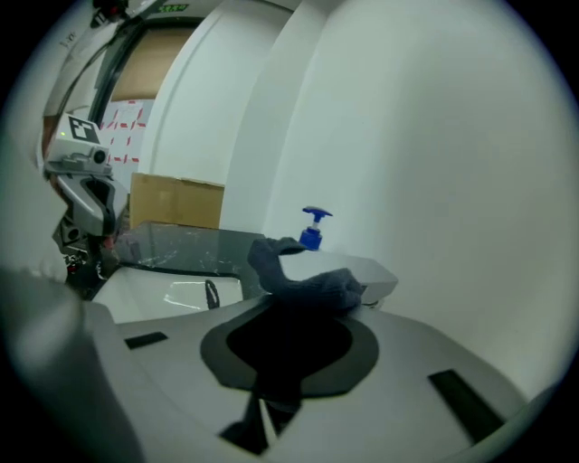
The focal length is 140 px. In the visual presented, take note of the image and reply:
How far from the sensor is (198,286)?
0.242 m

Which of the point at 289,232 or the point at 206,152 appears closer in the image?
the point at 289,232

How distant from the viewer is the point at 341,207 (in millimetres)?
232

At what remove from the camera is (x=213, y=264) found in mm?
311

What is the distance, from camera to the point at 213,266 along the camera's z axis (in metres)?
0.303

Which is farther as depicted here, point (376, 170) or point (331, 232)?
point (331, 232)

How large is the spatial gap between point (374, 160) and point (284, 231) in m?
0.310

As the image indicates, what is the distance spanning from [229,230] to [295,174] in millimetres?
358

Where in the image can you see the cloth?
[308, 285]

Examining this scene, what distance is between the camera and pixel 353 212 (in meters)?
0.208

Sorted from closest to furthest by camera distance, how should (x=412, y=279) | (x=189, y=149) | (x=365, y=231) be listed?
(x=412, y=279)
(x=365, y=231)
(x=189, y=149)

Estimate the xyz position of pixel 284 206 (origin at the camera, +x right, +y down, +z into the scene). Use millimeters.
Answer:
(-24, -76, 451)

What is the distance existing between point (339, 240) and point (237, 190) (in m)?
0.478

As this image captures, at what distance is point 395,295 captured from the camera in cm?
12.9

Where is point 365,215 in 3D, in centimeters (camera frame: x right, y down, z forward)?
(10.9, -2.0, 18.6)

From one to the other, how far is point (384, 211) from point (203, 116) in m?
1.042

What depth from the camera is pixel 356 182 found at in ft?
0.675

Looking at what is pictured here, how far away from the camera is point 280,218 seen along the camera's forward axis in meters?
0.463
